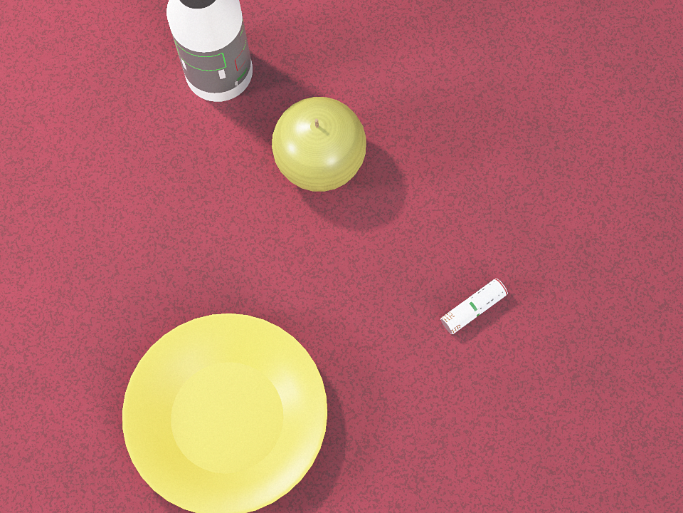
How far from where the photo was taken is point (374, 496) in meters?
0.934

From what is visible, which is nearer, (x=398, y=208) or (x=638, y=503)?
(x=638, y=503)

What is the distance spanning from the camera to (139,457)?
92.9cm

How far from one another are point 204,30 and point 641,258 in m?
0.353

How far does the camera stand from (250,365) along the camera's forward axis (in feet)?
3.156

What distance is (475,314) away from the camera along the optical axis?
96.2cm

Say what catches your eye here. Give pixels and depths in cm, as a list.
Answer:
- plate (224, 414): 95.1 cm

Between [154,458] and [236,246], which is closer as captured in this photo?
[154,458]

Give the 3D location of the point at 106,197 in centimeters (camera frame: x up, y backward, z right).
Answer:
(4.4, -101.2, -17.5)

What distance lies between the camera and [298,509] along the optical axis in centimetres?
93.3

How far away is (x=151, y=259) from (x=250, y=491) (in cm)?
18.9

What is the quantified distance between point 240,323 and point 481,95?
0.839 feet

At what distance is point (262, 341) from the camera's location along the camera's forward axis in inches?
37.69

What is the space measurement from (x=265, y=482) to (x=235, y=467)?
0.087 feet

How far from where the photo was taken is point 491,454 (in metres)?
0.941

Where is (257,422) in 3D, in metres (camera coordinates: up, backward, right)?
(-0.116, -0.949, -0.058)

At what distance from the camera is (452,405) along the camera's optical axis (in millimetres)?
953

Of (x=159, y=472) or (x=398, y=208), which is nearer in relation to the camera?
(x=159, y=472)
